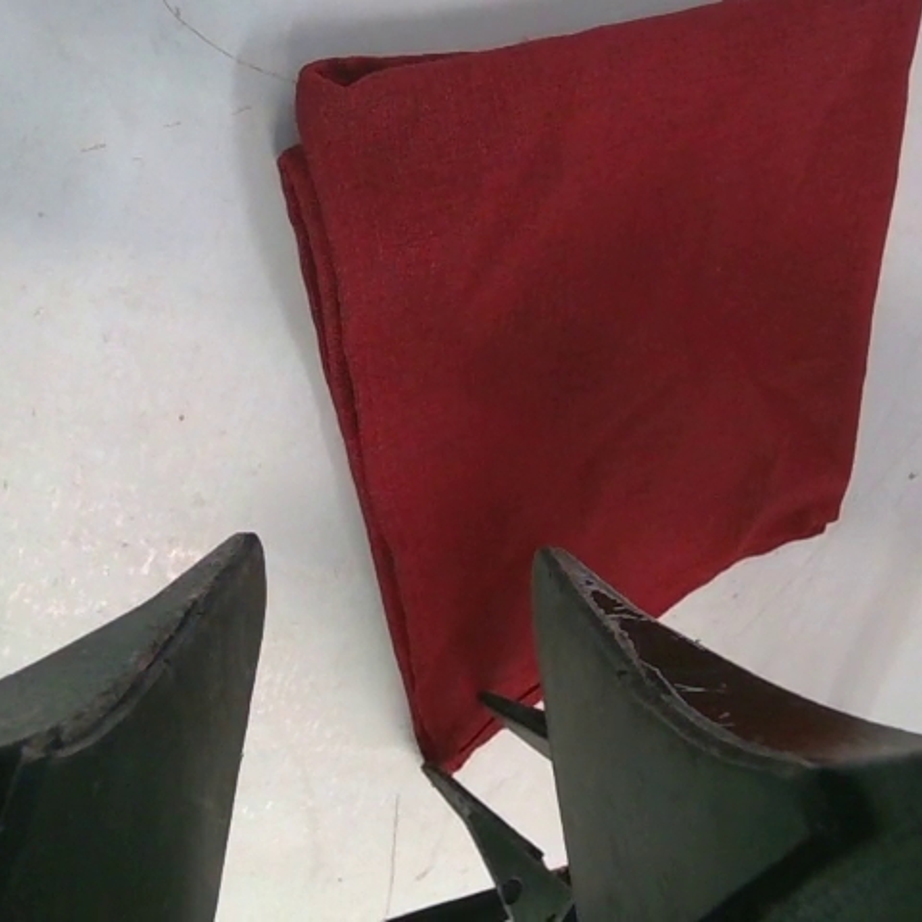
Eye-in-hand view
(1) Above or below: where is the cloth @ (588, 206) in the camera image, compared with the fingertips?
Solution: Above
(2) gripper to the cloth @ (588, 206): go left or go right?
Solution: Right
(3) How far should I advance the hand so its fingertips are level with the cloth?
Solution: Approximately 5.2 inches
